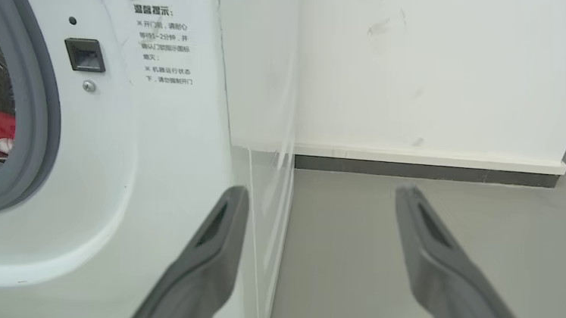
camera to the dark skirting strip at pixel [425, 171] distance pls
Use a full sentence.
The dark skirting strip at pixel [425, 171] sits 93.8 centimetres from the camera.

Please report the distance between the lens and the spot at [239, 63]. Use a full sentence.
As far as I can tell, the spot at [239, 63] is 27.7 centimetres from the camera.

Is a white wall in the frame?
Yes.

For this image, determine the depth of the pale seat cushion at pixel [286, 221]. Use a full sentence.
There isn't a pale seat cushion in this view.

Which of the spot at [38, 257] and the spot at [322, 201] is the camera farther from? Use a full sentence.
Measured from the camera, the farther of the spot at [38, 257] and the spot at [322, 201] is the spot at [322, 201].

